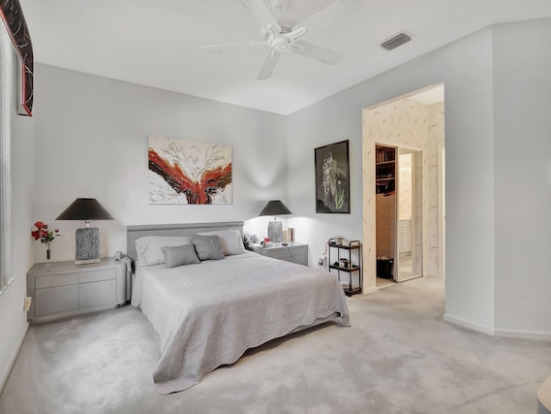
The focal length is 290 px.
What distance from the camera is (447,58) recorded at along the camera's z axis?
10.3 ft

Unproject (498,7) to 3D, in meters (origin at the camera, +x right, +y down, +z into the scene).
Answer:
(1.91, -1.71, 2.57)

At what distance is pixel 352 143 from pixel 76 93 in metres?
3.67

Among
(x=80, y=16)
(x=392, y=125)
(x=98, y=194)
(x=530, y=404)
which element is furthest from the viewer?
(x=392, y=125)

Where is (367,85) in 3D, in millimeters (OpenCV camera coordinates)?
(1233, -1629, 3964)

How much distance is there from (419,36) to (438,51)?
0.42m

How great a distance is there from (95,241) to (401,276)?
14.9ft

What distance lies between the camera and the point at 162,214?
4.08 metres

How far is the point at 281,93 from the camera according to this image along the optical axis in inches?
171

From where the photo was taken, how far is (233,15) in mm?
2515

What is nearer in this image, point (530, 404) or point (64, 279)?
point (530, 404)

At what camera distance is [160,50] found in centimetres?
307

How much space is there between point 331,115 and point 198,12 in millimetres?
2559

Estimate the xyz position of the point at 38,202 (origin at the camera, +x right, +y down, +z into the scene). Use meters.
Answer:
(-2.77, -0.06, 3.28)

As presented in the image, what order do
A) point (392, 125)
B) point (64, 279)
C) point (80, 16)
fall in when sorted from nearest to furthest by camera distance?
point (80, 16) → point (64, 279) → point (392, 125)

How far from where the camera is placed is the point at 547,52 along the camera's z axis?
275 cm

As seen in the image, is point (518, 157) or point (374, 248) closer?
point (518, 157)

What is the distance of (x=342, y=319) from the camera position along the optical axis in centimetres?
298

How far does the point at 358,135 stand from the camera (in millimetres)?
4104

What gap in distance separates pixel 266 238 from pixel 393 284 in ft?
6.99

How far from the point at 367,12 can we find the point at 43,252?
4.23m

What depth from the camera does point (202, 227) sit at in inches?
170

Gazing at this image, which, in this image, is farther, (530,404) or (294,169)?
(294,169)
